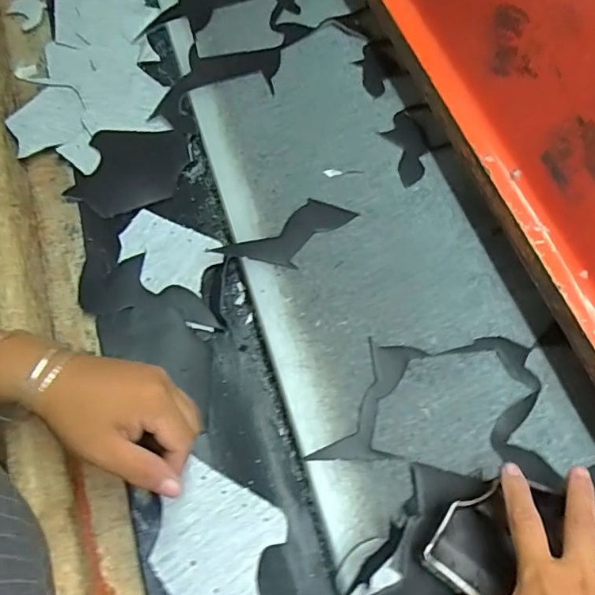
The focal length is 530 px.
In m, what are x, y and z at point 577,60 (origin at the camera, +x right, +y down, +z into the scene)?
(0.193, -0.163, 0.369)

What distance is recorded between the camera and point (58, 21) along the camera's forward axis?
24.49 inches

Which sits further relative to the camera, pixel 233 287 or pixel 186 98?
pixel 186 98

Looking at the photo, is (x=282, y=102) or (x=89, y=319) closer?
(x=89, y=319)

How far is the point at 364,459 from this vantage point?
43.0 cm

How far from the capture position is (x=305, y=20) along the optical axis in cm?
64.0

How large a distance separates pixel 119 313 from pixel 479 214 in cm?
36.5

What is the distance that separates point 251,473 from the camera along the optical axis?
448mm

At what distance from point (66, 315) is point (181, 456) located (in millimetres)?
207

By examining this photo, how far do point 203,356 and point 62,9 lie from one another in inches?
18.66

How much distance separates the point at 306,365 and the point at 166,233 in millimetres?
204

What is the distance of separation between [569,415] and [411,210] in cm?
23.9

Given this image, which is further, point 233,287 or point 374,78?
point 374,78

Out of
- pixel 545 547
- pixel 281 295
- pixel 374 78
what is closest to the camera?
pixel 545 547

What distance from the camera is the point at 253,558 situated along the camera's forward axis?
1.370ft

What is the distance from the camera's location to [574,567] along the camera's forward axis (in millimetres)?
331

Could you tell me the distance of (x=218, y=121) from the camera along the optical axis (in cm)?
57.7

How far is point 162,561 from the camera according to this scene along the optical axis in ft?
1.314

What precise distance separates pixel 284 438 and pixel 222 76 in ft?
1.336

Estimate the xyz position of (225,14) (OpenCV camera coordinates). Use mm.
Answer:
(-86, -337, 634)

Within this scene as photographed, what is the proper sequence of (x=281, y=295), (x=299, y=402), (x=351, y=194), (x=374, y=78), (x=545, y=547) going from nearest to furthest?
(x=545, y=547) < (x=299, y=402) < (x=281, y=295) < (x=351, y=194) < (x=374, y=78)

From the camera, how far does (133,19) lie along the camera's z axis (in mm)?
640

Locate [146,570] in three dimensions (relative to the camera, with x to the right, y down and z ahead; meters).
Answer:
(-0.114, 0.207, 0.395)
